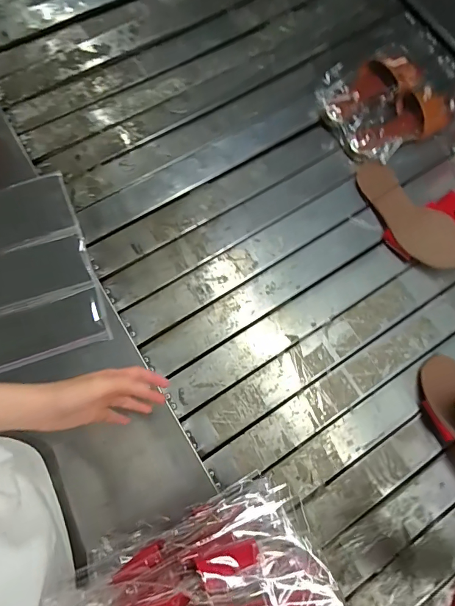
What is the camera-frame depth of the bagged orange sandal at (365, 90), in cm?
73.1
